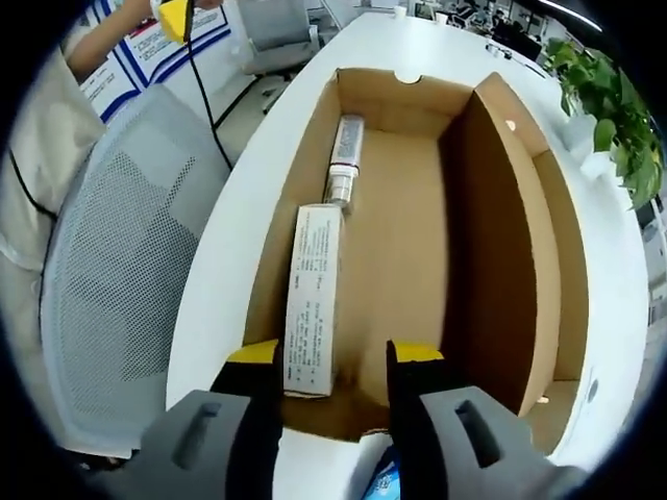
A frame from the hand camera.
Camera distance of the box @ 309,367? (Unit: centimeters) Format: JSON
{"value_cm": 10.7}
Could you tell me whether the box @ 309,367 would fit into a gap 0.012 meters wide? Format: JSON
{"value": false}
